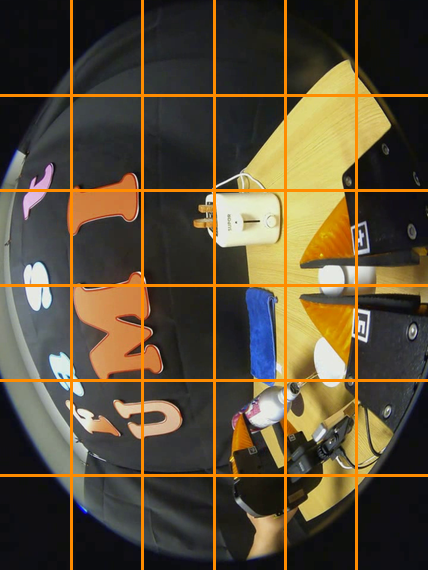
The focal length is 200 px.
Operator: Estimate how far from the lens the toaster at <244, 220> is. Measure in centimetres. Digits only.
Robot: 36.6
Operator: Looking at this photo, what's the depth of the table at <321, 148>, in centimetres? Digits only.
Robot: 19.4
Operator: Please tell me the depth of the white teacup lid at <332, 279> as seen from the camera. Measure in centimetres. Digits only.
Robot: 10.0
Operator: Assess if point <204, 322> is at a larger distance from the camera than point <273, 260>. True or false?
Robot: true
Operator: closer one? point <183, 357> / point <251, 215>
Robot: point <251, 215>
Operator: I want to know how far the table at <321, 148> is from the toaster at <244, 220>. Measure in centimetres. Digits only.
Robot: 22.9
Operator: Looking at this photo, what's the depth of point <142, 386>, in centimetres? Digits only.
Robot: 60.0
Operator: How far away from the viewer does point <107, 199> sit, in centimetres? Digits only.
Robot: 42.9
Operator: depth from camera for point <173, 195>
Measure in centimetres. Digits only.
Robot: 51.3
